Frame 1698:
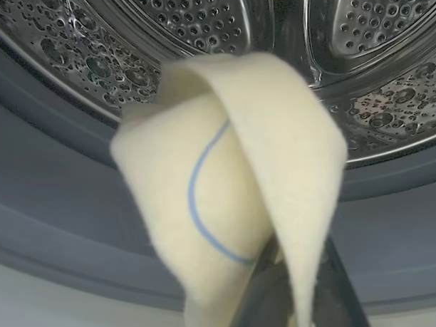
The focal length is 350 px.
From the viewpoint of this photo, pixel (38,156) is 14.5 cm away.
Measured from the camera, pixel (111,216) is 14.1 cm away.
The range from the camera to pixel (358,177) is 16.3 cm.
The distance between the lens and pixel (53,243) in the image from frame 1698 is 12.8 cm.
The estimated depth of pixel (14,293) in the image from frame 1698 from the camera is 15.3 cm.
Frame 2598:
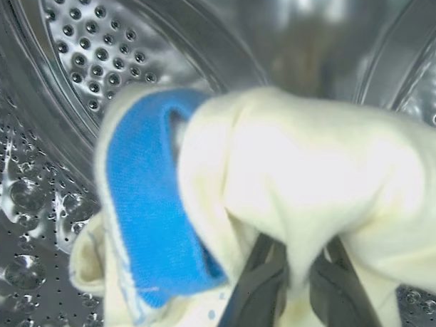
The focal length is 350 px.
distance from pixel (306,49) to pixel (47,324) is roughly 26.3 cm
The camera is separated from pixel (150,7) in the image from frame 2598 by 26.7 cm.
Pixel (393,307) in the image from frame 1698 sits 12.6 cm from the camera.
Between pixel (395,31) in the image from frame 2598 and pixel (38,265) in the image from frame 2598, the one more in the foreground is pixel (395,31) in the image from frame 2598.
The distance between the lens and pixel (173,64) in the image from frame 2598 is 28.5 cm.
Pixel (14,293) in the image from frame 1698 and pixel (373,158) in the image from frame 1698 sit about 16.9 cm from each other.
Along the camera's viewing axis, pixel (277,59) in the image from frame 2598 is 26.5 cm out.
